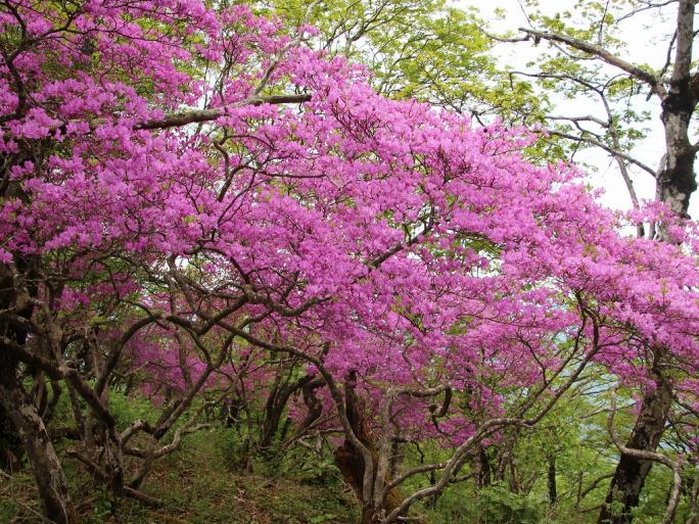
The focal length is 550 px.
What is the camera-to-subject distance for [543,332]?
900cm

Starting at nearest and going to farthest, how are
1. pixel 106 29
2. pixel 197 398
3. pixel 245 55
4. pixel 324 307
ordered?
1. pixel 106 29
2. pixel 324 307
3. pixel 245 55
4. pixel 197 398

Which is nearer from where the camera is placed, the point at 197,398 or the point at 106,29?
the point at 106,29

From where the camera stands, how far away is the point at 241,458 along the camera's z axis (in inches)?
395

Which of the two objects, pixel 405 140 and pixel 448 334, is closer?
pixel 405 140

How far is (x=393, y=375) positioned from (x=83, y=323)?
5076 mm

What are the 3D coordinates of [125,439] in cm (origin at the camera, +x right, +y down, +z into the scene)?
(-264, 210, 658)

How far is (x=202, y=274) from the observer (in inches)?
363

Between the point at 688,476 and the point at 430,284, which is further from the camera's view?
the point at 688,476

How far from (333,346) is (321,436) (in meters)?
2.20

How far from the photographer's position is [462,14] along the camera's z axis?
1733 centimetres

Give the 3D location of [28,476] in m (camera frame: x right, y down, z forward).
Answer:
(-3.88, 2.60, 6.79)

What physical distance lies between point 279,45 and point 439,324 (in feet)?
16.9

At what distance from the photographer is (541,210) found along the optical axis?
687cm

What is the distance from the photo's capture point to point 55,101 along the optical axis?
18.7 ft

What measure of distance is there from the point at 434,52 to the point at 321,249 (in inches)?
517

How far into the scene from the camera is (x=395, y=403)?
36.4 feet

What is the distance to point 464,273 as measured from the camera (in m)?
6.98

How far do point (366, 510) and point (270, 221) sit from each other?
3931 mm

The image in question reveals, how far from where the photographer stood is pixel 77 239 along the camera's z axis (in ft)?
18.3

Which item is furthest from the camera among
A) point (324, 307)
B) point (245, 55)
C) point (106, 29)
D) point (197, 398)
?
point (197, 398)

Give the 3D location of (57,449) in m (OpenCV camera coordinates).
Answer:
(-4.08, 2.63, 7.85)

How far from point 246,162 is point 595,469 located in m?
13.2
